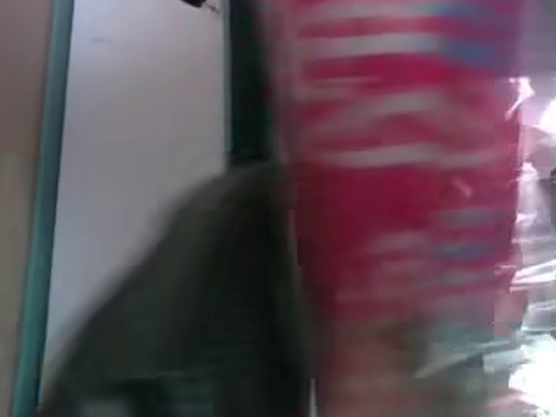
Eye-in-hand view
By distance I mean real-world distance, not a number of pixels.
The distance separating the spot at (322, 41) and the spot at (7, 291) is roughly six centimetres.
Compared with the spot at (398, 18), the spot at (7, 291) is farther from the lens by four centimetres.
The distance between the lens and the spot at (322, 41) is seven centimetres.
The depth of the spot at (511, 9) is six centimetres.
Relative to the camera, the spot at (16, 391) sits at a depth of ten centimetres.
The nearer to the camera, of the spot at (484, 14) and the spot at (145, 58), is the spot at (484, 14).
